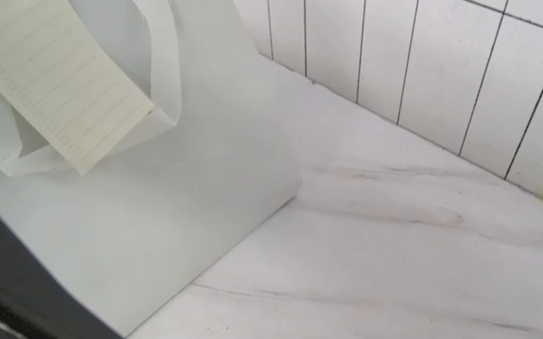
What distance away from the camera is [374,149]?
0.495 meters

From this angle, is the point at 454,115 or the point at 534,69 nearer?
the point at 534,69

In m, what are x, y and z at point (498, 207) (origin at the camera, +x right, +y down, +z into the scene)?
(0.215, 0.035, 0.431)

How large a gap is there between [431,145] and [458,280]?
0.156m

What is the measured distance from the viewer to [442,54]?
0.461 meters

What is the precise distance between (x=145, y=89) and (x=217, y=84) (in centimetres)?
6.1

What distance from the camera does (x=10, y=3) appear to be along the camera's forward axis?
1.002ft

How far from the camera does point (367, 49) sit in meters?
0.525

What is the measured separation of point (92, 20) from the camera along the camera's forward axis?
336 millimetres

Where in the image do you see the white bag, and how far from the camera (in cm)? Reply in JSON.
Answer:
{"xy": [213, 153], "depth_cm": 39.5}

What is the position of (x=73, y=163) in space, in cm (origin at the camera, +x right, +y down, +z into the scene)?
(-12.8, -0.1, 31.7)

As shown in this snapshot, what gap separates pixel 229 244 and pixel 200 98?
0.123 meters

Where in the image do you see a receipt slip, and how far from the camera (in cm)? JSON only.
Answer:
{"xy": [29, 51], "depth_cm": 31.1}

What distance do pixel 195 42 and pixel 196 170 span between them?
9.1cm

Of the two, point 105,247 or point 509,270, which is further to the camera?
point 509,270

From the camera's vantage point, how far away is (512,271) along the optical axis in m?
0.385

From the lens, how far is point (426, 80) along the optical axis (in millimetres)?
487

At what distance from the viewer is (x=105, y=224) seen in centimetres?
34.6

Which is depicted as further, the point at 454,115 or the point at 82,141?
the point at 454,115
